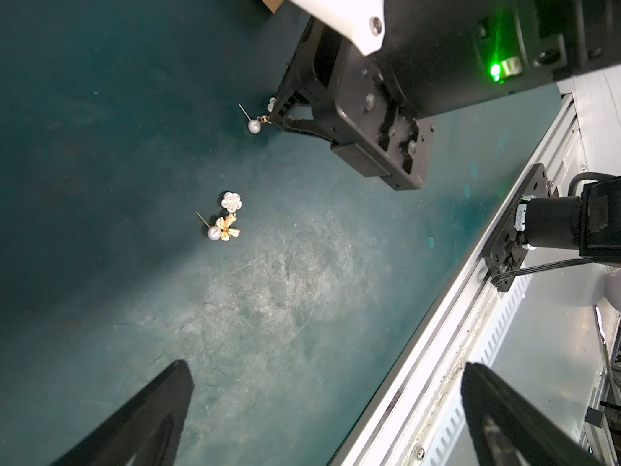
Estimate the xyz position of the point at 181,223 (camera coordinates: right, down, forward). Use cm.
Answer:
(-7.3, -0.5, 16.7)

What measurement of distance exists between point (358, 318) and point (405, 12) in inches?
7.89

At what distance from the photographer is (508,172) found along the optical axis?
0.367 metres

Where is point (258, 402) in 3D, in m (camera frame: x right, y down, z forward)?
(-0.033, 0.105, 0.194)

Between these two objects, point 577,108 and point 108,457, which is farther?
point 577,108

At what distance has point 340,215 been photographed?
224mm

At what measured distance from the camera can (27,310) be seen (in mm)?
137

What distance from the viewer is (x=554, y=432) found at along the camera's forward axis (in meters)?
0.063

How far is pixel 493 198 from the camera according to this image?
34.8 centimetres

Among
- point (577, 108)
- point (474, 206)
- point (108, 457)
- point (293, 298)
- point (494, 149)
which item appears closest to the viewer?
point (108, 457)

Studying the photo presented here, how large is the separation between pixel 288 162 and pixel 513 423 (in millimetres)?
173

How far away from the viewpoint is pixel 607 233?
0.276 m

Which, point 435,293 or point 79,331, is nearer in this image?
point 79,331

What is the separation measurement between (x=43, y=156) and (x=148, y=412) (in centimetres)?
12.6

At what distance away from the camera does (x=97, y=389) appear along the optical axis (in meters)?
0.151

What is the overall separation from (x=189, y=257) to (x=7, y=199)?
3.06 inches

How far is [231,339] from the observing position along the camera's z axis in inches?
7.23

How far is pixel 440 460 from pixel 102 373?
321 mm

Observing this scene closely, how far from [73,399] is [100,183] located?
99 mm

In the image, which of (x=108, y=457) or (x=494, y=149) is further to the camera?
(x=494, y=149)

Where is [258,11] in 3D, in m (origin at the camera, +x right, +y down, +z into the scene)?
(-0.034, -0.138, 0.185)

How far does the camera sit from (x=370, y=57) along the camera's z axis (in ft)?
0.330

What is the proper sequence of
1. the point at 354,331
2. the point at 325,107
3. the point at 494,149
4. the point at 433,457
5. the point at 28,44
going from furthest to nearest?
the point at 494,149 > the point at 433,457 > the point at 354,331 > the point at 28,44 > the point at 325,107
